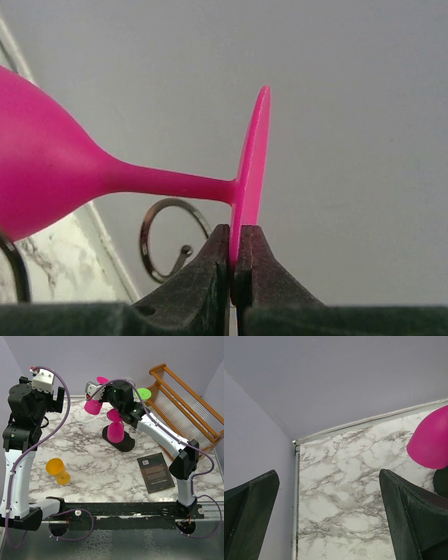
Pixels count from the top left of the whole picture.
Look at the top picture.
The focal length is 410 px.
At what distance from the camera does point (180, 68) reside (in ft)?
1.537

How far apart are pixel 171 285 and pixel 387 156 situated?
0.372 meters

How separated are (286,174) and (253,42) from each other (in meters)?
0.149

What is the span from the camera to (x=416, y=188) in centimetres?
41.0

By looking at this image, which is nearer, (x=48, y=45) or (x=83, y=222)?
(x=48, y=45)

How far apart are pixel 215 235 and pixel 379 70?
32.2 centimetres

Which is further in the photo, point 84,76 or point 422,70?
point 84,76

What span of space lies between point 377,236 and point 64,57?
438mm

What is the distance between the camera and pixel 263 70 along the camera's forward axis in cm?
43.1

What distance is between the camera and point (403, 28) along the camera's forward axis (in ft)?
1.195

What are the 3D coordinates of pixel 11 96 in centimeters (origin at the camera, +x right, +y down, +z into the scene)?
(-7.0, -2.3, 13.9)

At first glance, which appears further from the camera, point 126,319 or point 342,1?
point 342,1

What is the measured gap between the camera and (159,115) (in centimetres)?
50.1

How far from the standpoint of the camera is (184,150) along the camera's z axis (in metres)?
0.505

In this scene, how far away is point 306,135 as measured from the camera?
1.435 feet

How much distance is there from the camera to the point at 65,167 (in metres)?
0.138

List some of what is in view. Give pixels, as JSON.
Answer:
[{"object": "wire spiral", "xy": [173, 232]}]

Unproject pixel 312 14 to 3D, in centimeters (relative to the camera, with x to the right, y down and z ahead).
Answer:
(8.7, -14.9, 39.2)
